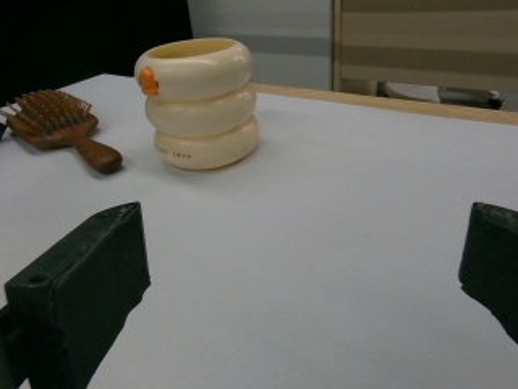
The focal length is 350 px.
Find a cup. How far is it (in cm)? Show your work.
Position in the image: (198, 101)
Endpoints: (146, 110), (254, 99)
Size in the image = √((254 - 146)² + (110 - 99)²) = 109 px
Actual size ≈ 9.4 cm
Distance = focal length × actual size / size in the image = 350 × 9.4 / 109 = 30.2 cm
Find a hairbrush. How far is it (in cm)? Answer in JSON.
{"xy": [63, 123], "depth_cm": 39.8}
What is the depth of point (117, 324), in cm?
7.6
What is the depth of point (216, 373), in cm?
16.5
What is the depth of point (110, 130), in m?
0.430
